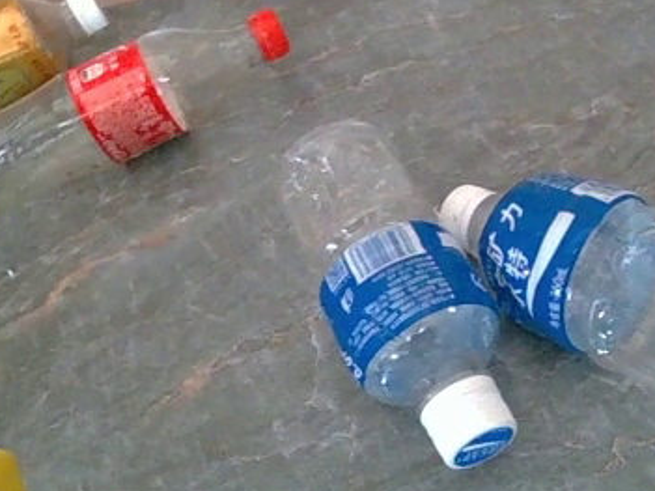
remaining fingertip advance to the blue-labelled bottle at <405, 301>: 0.16 metres.
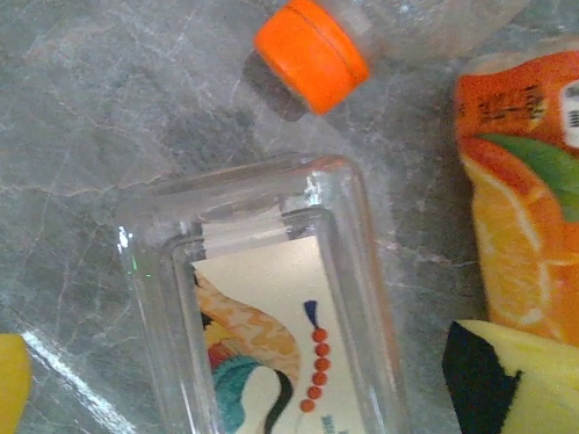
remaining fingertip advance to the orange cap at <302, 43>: 0.05 metres.
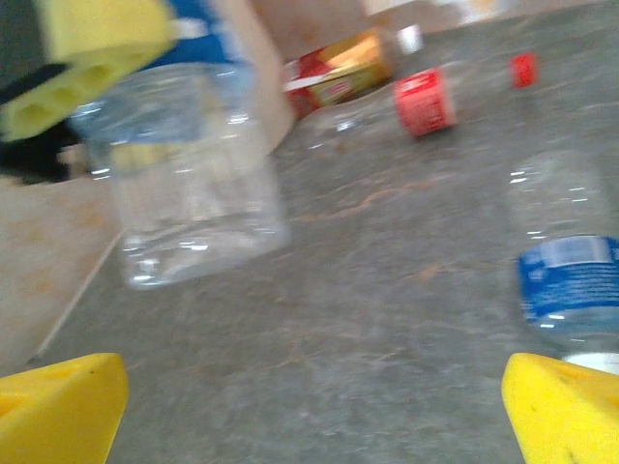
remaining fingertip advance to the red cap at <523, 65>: 0.31 metres.
